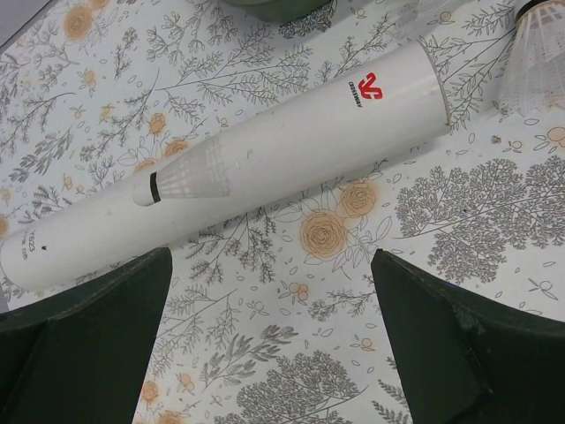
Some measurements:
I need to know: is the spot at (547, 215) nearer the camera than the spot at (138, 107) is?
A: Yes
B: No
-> A: Yes
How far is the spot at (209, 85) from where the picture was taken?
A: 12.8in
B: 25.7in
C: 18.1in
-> A: 12.8in
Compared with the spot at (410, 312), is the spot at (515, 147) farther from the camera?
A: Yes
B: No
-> A: Yes
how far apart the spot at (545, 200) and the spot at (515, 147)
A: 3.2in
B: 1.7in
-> B: 1.7in
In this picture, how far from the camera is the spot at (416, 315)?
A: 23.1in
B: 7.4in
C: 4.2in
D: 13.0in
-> C: 4.2in
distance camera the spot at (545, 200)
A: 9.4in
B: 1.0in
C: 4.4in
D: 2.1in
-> A: 9.4in
